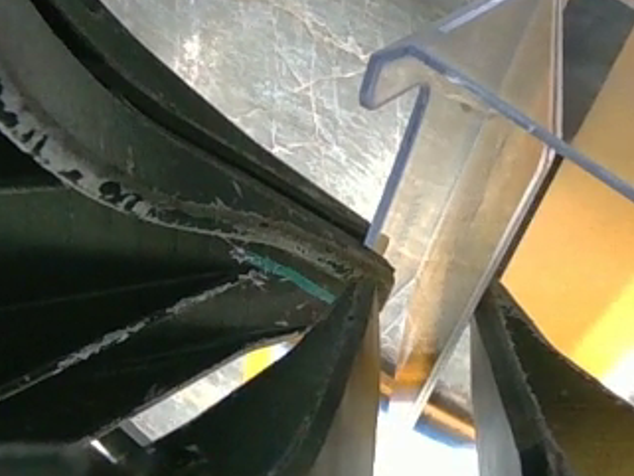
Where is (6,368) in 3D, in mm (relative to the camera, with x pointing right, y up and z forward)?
(-43, -18, 128)

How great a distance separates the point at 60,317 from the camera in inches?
5.19

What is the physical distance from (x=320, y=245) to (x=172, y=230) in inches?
1.07

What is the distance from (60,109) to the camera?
0.315 ft

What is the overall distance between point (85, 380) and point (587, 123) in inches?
4.04

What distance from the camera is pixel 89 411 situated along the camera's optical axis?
14.5 cm

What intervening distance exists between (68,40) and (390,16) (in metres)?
0.092

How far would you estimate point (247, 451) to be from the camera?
0.078 metres

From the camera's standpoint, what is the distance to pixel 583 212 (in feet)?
0.575

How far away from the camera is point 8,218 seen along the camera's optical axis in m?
0.116

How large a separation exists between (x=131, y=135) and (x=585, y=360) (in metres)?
0.128

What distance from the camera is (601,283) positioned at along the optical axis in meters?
0.182

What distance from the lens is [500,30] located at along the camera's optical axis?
0.164m

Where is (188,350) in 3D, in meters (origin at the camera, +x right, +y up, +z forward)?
(-0.022, -0.019, 0.154)

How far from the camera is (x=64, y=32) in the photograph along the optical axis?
10.7cm

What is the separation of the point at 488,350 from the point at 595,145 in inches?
2.84

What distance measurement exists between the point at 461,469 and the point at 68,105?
0.172 meters

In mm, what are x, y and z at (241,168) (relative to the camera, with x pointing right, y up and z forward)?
(-11, 11, 135)
